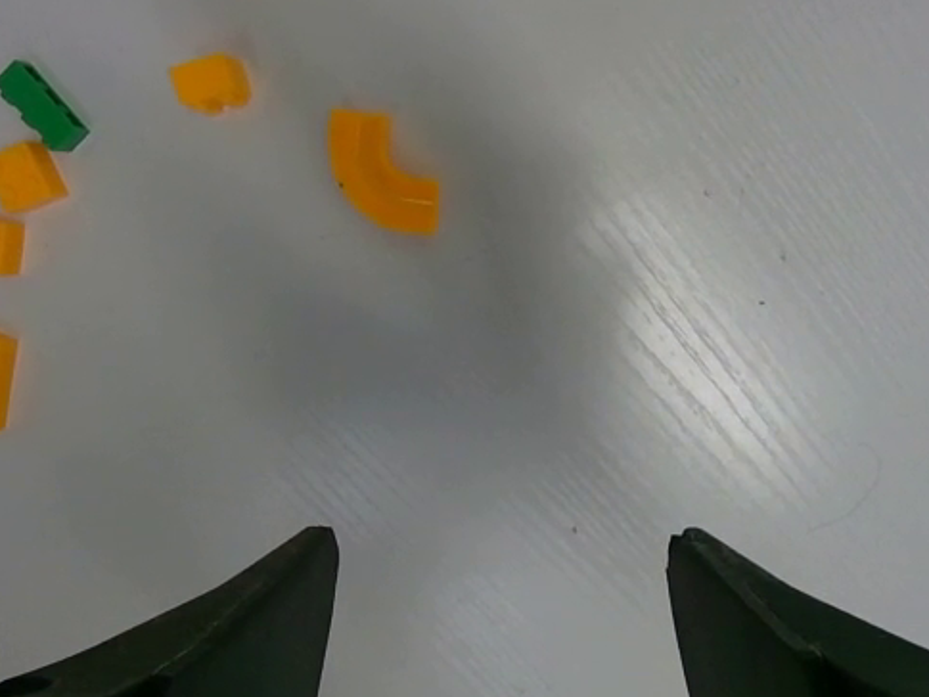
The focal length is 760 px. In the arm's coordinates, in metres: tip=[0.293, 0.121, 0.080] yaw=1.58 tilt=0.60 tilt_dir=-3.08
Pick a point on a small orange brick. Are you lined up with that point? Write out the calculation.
Small orange brick: pixel (25, 179)
Spot straight below the gripper: (513, 425)
Gap right in the image ~ -0.142 m
Gap up in the image ~ 0.076 m
Image right, in the arm's axes = (cos(yaw), sin(yaw)) = (cos(1.58), sin(1.58)) = (-0.009, 1.000)
Image up, in the arm's axes = (-sin(yaw), cos(yaw)) = (-1.000, -0.009)
Move = gap right * image right + gap up * image up = -0.142 * (-0.009, 1.000) + 0.076 * (-1.000, -0.009) = (-0.075, -0.143) m
Goal = tip + move = (0.293, 0.121) + (-0.075, -0.143) = (0.218, -0.022) m
Distance to move = sqrt((-0.075)**2 + (-0.143)**2) = 0.161 m
Lined up (within 0.02 m)? 0.161 >= 0.02, so no
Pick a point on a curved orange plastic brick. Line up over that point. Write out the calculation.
Curved orange plastic brick: pixel (399, 202)
Spot straight below the gripper: (513, 425)
Gap right in the image ~ -0.033 m
Gap up in the image ~ 0.068 m
Image right, in the arm's axes = (cos(yaw), sin(yaw)) = (cos(1.58), sin(1.58)) = (-0.009, 1.000)
Image up, in the arm's axes = (-sin(yaw), cos(yaw)) = (-1.000, -0.009)
Move = gap right * image right + gap up * image up = -0.033 * (-0.009, 1.000) + 0.068 * (-1.000, -0.009) = (-0.068, -0.034) m
Goal = tip + move = (0.293, 0.121) + (-0.068, -0.034) = (0.225, 0.087) m
Distance to move = sqrt((-0.068)**2 + (-0.034)**2) = 0.076 m
Lined up to begin with (within 0.02 m)? 0.076 >= 0.02, so no
